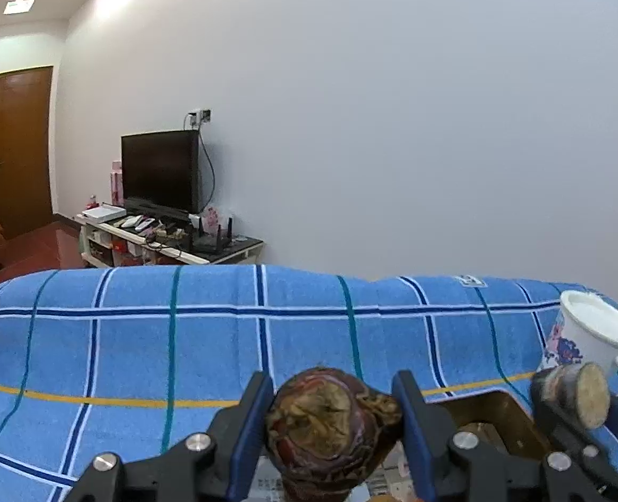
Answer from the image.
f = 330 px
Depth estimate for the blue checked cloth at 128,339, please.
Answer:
24.2 cm or so.
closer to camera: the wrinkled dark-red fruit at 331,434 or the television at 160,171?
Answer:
That would be the wrinkled dark-red fruit.
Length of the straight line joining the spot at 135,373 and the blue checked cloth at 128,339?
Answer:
That's roughly 3.1 cm.
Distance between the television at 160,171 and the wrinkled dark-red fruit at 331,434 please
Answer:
approx 188.9 cm
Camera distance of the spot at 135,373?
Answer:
I'd estimate 22.7 cm.
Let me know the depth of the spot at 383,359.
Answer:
Estimated at 26.7 cm.
